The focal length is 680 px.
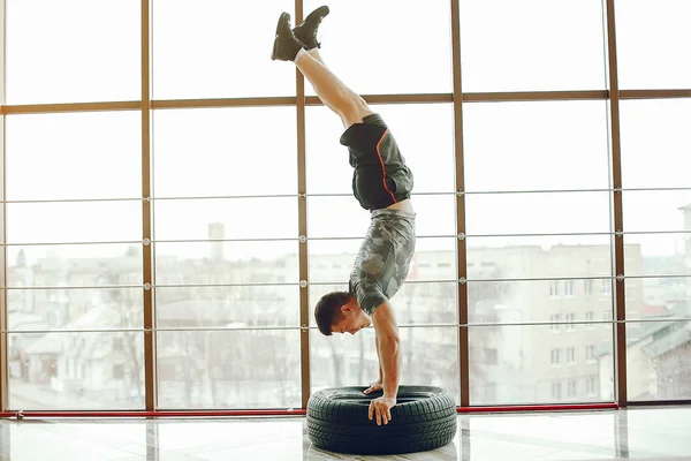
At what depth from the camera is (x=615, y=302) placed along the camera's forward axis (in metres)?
4.43

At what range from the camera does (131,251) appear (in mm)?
4598

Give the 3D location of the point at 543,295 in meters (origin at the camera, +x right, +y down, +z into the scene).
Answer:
(1.31, 0.43, 4.52)

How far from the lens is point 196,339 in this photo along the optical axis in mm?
4570

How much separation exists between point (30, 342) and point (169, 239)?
3.95ft

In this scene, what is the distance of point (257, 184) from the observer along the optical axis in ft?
15.1

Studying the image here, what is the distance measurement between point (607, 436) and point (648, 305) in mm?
1234

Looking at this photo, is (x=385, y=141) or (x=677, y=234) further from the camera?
(x=677, y=234)

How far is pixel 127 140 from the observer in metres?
4.66

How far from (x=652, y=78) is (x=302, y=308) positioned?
9.28 ft

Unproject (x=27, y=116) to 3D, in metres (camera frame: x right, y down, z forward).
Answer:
(-2.22, -0.79, 4.73)

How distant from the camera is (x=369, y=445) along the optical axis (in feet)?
10.9

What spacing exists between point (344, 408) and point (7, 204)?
2877 millimetres

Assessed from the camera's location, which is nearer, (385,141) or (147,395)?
(385,141)

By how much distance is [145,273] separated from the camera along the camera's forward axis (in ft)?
14.7

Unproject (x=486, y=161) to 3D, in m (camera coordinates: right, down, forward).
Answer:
(0.95, -0.46, 4.59)

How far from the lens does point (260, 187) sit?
462cm

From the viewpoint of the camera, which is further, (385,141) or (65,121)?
(65,121)

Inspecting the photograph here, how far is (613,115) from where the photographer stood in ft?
14.6

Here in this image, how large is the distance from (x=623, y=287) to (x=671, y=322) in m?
0.43

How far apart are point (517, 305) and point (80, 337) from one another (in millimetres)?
2960
